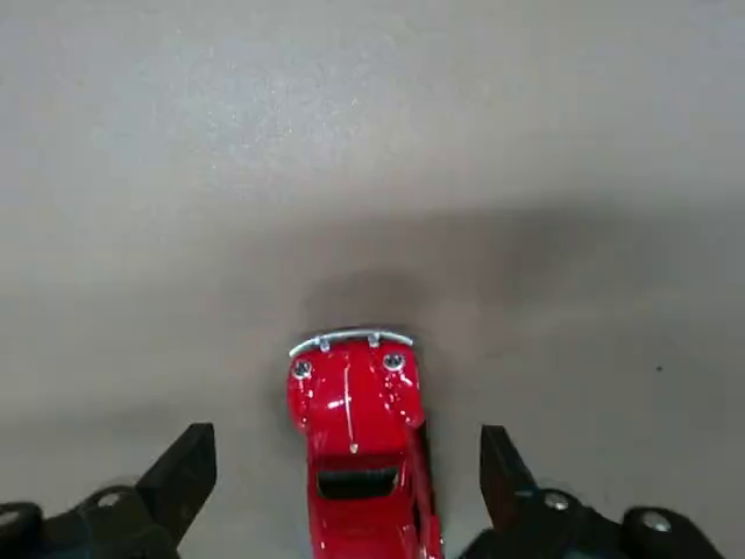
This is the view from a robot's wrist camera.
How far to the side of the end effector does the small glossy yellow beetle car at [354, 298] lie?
not found

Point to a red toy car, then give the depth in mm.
[362, 447], 143 millimeters

